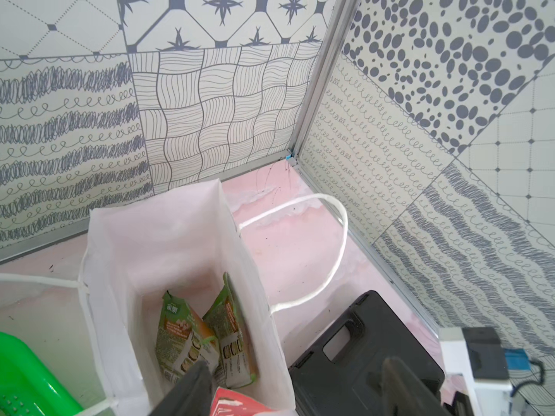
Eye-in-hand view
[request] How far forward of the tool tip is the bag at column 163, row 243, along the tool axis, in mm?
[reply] 202 mm
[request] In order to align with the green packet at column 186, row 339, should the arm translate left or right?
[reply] left
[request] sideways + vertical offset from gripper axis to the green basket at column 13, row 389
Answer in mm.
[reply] left: 356 mm and down: 231 mm
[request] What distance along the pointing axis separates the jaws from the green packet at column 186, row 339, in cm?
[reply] 21.2 cm
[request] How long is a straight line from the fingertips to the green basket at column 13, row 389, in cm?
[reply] 44.7 cm
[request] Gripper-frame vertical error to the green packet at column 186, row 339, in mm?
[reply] down: 227 mm
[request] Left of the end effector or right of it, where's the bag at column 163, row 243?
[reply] left
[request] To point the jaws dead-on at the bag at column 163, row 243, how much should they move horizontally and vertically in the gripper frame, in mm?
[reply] left: 156 mm and down: 66 mm
